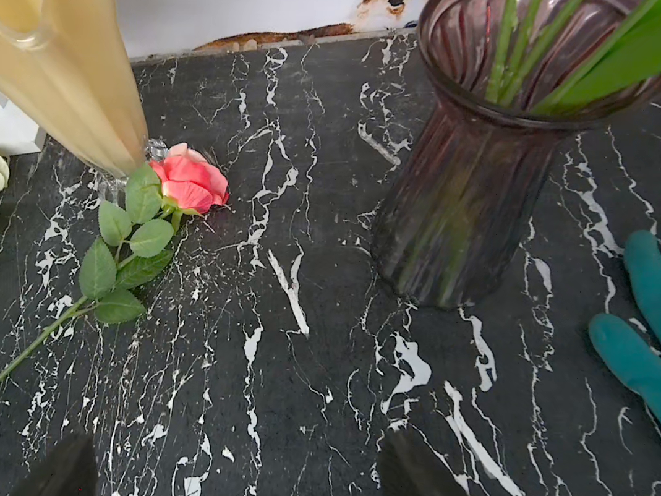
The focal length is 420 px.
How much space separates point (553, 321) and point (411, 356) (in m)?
0.109

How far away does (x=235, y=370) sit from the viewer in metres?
0.343

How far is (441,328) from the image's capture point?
14.29 inches

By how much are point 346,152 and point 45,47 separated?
290 mm

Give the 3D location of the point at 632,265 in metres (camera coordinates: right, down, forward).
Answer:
(0.220, 0.010, 0.374)

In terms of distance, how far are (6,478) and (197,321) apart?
19.3cm

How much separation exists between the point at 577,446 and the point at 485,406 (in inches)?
2.20

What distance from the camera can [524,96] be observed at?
0.799 feet

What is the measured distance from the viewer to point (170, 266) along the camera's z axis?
38.1cm

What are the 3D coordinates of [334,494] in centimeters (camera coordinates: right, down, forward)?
(-0.1, 16.1, 31.3)

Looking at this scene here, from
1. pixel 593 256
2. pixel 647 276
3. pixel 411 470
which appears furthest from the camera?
pixel 593 256

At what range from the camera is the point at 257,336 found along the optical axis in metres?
0.356

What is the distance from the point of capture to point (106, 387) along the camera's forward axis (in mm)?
335

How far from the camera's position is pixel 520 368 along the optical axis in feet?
1.154

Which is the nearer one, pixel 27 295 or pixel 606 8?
pixel 606 8

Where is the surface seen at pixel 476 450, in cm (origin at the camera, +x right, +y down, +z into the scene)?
(2.7, 3.6, 9.2)

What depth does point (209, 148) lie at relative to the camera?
44.1cm

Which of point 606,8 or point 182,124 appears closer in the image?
point 606,8

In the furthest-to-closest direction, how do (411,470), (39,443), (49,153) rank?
(49,153), (39,443), (411,470)

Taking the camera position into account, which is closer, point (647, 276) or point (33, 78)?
point (33, 78)

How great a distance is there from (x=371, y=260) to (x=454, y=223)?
0.121 m

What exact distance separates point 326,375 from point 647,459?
206 millimetres

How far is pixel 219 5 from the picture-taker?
0.485 m
